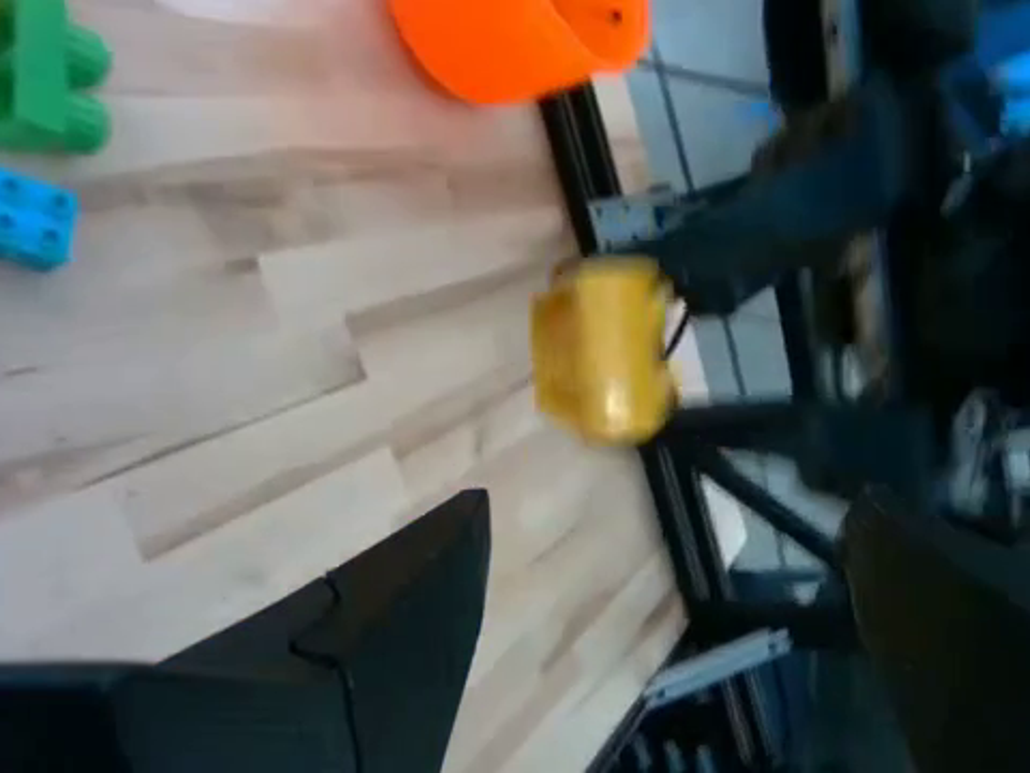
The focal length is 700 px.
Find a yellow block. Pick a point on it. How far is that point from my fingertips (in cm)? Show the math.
Where the fingertips would meet: at (667, 514), depth ≈ 11.0 cm
Yellow block: at (601, 351), depth ≈ 15.4 cm
Forward = object depth - fingertip depth = 15.4 - 11.0 = 4.4 cm
Right of the fingertips ≈ -1.0 cm
Down from the fingertips ≈ -2.8 cm
Distance = sqrt(forward^2 + right^2 + down^2) = sqrt(4.4^2 + (-1.0)^2 + (-2.8)^2) = 5.3 cm
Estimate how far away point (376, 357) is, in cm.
45.0
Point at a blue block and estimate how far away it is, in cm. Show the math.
Pixel: (18, 215)
Opposite edges: (9, 260), (32, 177)
Size in the image = sqrt((32 - 9)^2 + (260 - 177)^2) = 86 px
Actual size ≈ 3.6 cm
Distance from the camera = focal length * actual size / size in the image = 700 * 3.6 / 86 = 29.3 cm
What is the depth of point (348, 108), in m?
0.457
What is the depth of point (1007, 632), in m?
0.068
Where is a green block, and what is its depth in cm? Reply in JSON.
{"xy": [41, 78], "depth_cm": 28.8}
